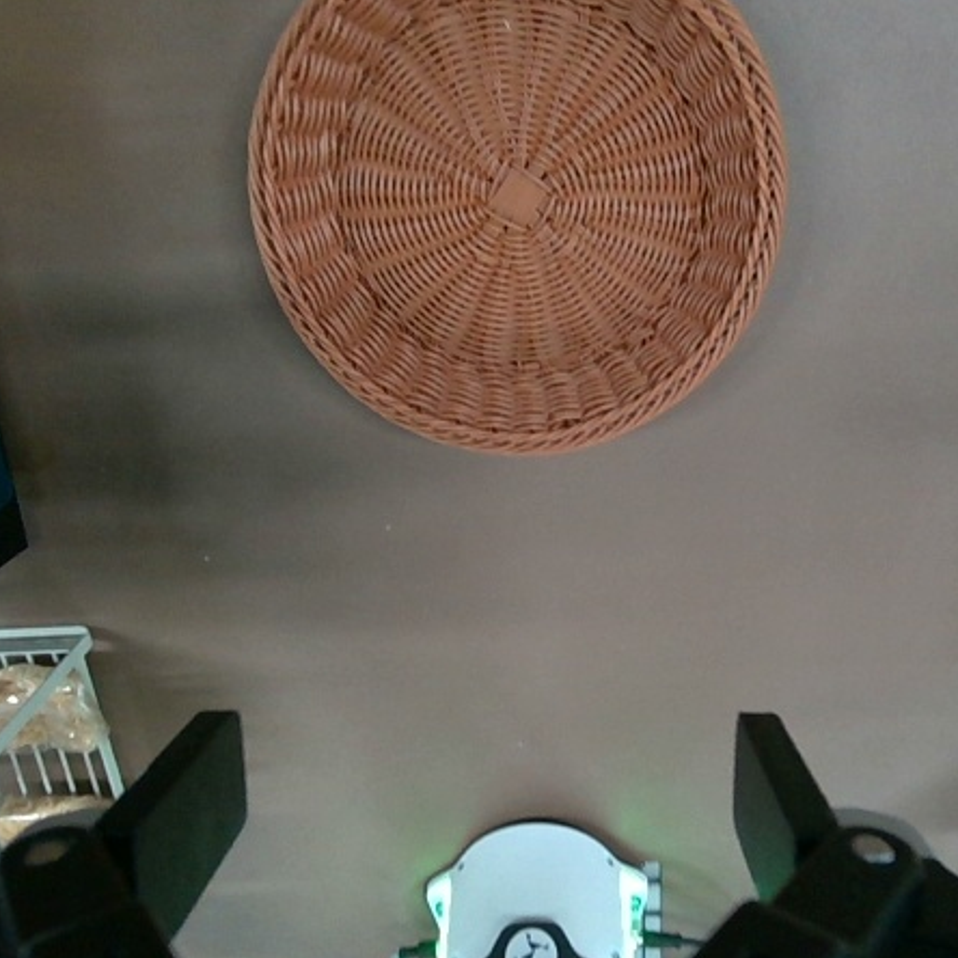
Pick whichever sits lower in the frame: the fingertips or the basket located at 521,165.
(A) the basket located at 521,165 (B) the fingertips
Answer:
B
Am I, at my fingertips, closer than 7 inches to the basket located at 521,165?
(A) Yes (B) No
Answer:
B
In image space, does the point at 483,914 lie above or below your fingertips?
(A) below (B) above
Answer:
A
